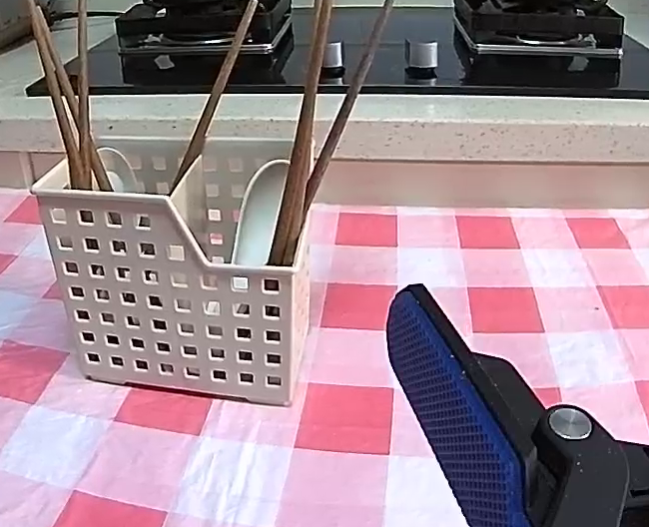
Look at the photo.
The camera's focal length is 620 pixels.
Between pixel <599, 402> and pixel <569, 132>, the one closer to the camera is pixel <599, 402>.
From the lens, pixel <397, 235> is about 0.560 metres away.
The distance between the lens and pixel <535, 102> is 0.579 metres.
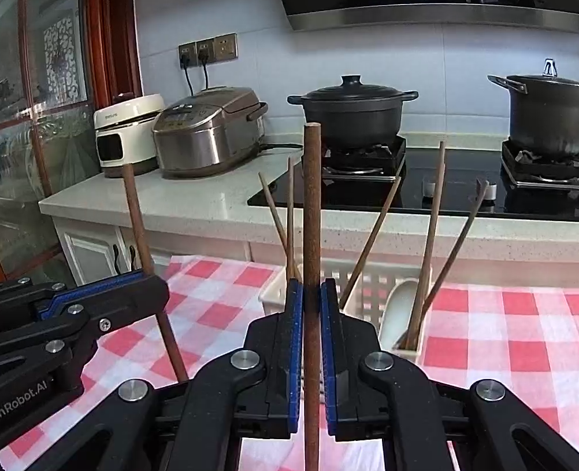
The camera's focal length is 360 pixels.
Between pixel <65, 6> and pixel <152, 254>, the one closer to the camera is pixel <152, 254>.
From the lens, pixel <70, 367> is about 0.097 metres away.
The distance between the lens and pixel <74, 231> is 0.943 metres.
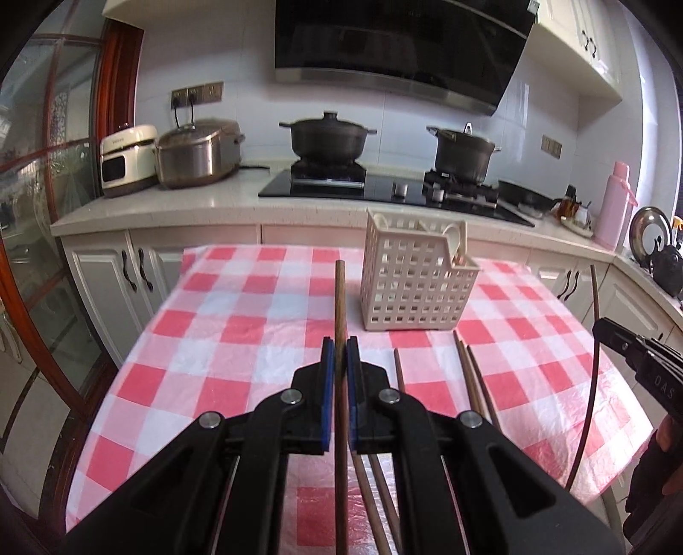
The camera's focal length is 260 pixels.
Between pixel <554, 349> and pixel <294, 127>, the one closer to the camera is pixel <554, 349>.
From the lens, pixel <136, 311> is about 0.651 metres away.
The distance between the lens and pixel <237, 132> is 0.754 metres.
